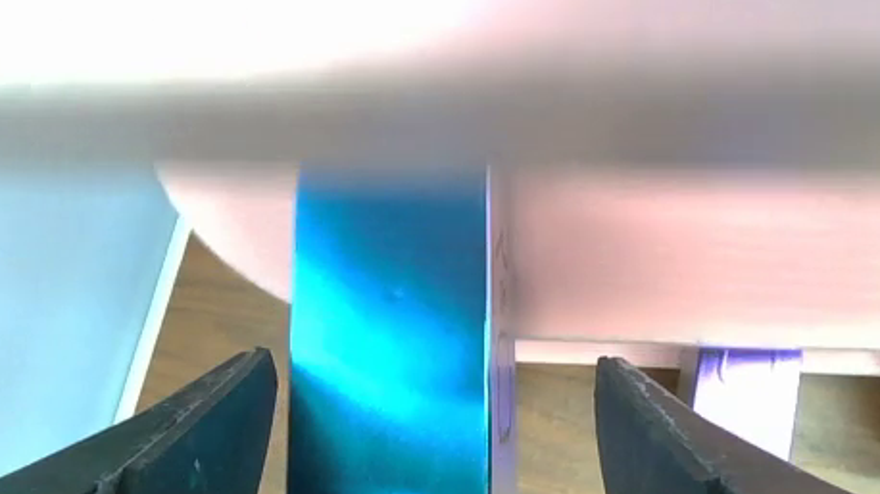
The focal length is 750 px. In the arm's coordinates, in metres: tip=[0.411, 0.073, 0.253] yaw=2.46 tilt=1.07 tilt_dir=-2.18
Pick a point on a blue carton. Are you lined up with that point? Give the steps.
Blue carton: pixel (391, 348)
Where the gripper would land if lowered vertically: (432, 372)
Gap right in the picture ≈ -0.007 m
Gap up in the picture ≈ 0.004 m
Picture right, in the arm's axes = (cos(yaw), sin(yaw)) = (cos(2.46), sin(2.46)) = (-0.777, 0.630)
Picture up, in the arm's axes = (-sin(yaw), cos(yaw)) = (-0.630, -0.777)
Move = gap right × picture right + gap up × picture up = -0.007 × (-0.777, 0.630) + 0.004 × (-0.630, -0.777) = (0.003, -0.008) m
New position = tip + move = (0.411, 0.073) + (0.003, -0.008) = (0.414, 0.065) m
Distance to move = √(0.003² + (-0.008)²) = 0.009 m
Lined up (within 0.02 m)? 0.009 < 0.02, so yes
